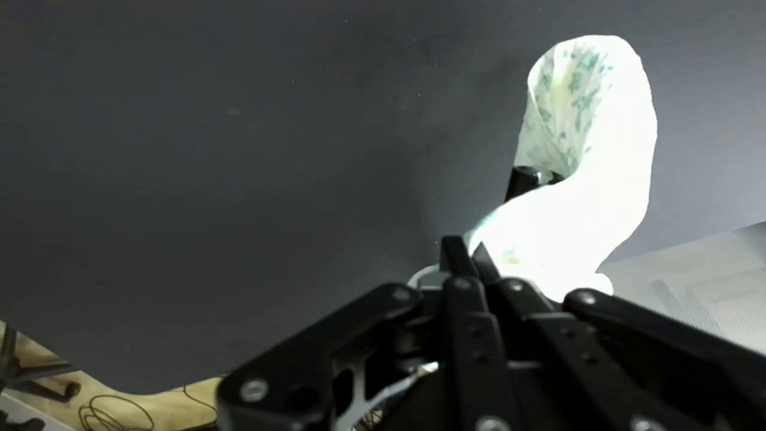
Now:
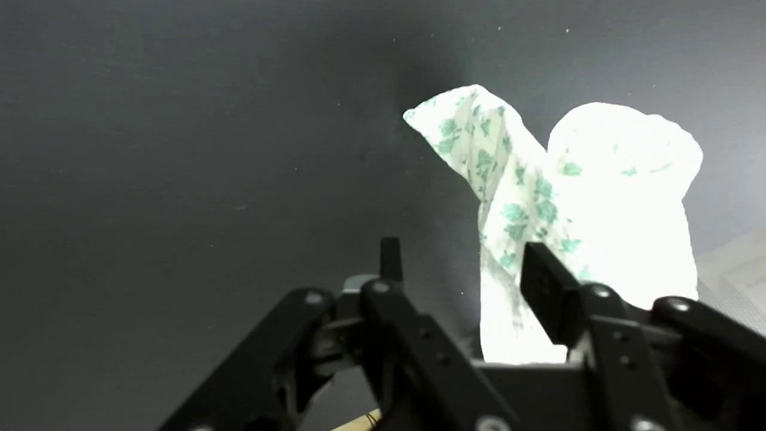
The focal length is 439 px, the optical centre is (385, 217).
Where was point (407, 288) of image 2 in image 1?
[382, 226]
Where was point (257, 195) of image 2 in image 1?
[249, 101]
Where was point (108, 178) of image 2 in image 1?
[100, 54]
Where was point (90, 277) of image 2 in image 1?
[70, 155]
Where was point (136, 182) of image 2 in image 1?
[129, 64]
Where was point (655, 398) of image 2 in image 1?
on the gripper
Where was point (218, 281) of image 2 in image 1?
[199, 184]
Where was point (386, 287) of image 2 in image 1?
on the gripper
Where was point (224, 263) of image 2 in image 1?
[207, 167]
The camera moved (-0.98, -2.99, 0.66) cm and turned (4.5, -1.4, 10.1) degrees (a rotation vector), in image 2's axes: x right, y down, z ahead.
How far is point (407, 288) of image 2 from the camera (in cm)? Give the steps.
Match in image 1: (382, 226)
Lens distortion: small
Corrected for the turn = (382, 226) rotated by (-4.5, 1.4, -10.1) degrees = (397, 260)
Disparity in y = 260 − 288 = -28 px
Pixels from centre = 260 − 217 = 43 px
Depth = (focal length × move down − pixels from centre × move ahead) / disparity = (439 × (-2.99) − 43 × 0.66) / (-28) = (-1312.61 − 28.38) / (-28) = -1340.99 / (-28) = 47.9 cm
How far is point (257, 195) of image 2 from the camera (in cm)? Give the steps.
Match in image 1: (249, 101)
Lens distortion: small
Corrected for the turn = (249, 101) rotated by (-4.5, 1.4, -10.1) degrees = (248, 162)
Disparity in y = 162 − 195 = -33 px
Pixels from centre = 162 − 217 = -55 px
Depth = (focal length × move down − pixels from centre × move ahead) / disparity = (439 × (-2.99) − (-55) × 0.66) / (-33) = (-1312.61 − (-36.3)) / (-33) = -1276.31 / (-33) = 38.7 cm
